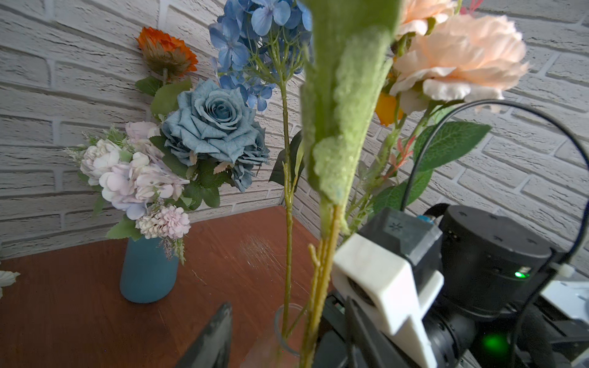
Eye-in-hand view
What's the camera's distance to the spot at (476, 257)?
135 mm

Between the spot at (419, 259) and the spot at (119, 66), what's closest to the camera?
the spot at (419, 259)

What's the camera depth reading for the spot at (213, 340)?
70 mm

